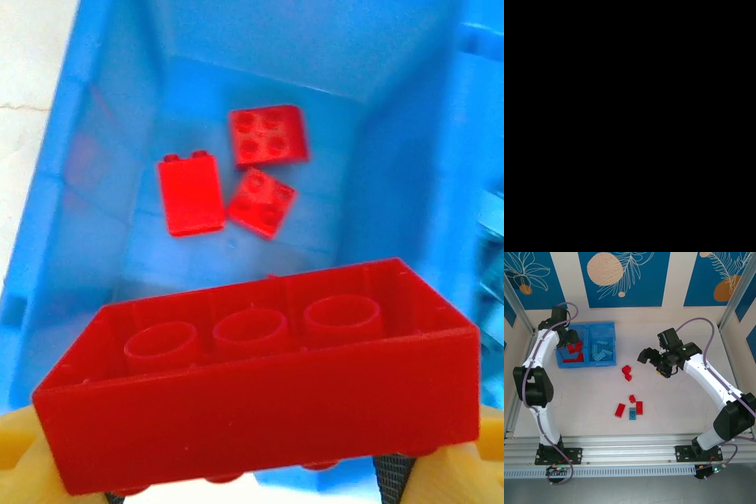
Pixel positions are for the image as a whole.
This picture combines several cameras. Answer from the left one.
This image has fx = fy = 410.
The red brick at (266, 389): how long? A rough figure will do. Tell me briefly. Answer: Probably 6 centimeters.
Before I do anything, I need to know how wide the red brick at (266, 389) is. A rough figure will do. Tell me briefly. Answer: About 3 centimeters across.
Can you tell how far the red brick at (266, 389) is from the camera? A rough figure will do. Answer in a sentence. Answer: The depth is 6 centimeters.
